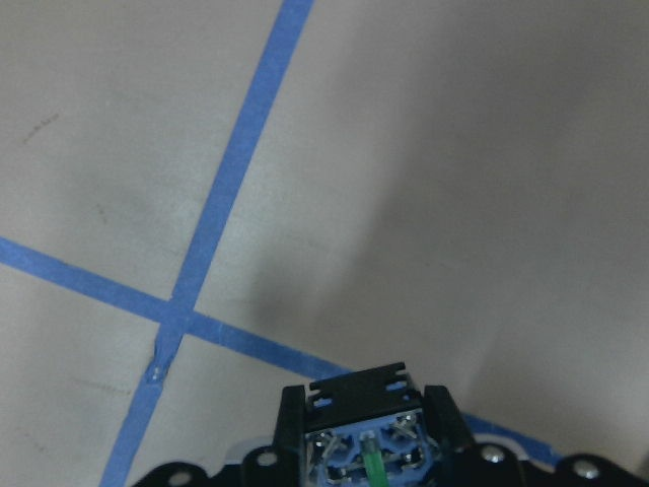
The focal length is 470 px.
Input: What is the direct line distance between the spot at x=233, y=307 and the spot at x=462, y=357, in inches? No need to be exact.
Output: 4 inches
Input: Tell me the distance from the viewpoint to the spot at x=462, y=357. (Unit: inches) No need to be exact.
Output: 8 inches
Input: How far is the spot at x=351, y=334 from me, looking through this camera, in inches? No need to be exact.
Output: 8 inches
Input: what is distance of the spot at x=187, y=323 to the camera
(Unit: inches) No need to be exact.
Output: 8 inches
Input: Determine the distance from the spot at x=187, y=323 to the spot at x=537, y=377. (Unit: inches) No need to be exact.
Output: 6 inches
